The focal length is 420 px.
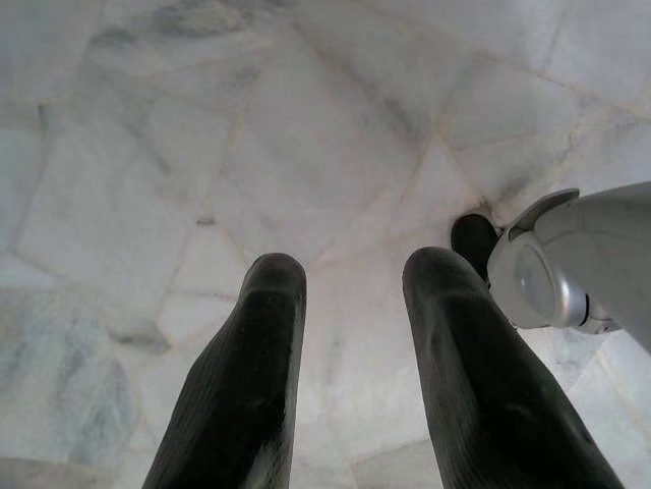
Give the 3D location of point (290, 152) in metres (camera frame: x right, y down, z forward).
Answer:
(-0.066, -0.153, 0.670)

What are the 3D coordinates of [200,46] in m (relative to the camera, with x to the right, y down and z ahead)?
(-0.218, -0.336, 0.687)

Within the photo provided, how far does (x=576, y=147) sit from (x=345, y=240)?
1.221ft

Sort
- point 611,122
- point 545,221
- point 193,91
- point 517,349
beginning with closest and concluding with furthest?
point 517,349
point 545,221
point 611,122
point 193,91

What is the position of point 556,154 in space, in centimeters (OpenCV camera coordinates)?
(33.7, -13.9, 61.7)

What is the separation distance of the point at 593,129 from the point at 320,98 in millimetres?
413

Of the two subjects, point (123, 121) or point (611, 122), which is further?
point (123, 121)

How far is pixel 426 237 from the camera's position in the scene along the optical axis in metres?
0.645

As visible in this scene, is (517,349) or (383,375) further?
(383,375)

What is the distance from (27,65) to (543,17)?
88.7 centimetres

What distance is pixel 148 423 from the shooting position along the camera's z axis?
28.44 inches

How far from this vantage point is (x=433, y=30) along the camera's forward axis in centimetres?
63.4

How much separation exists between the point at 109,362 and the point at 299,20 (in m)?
0.664

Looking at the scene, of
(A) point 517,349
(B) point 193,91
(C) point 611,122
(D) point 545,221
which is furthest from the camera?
(B) point 193,91

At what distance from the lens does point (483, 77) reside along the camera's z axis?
627mm

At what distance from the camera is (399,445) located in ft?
2.188

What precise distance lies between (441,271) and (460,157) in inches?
23.14

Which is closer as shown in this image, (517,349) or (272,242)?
(517,349)

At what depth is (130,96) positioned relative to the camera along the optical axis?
0.709 metres

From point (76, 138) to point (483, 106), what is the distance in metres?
0.690

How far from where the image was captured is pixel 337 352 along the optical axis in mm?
673

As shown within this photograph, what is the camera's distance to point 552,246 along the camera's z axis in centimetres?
27.7

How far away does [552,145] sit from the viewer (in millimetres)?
617
